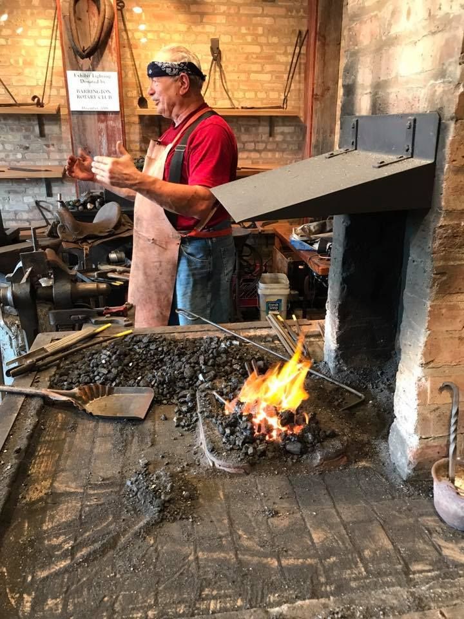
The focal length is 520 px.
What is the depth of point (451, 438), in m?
1.886
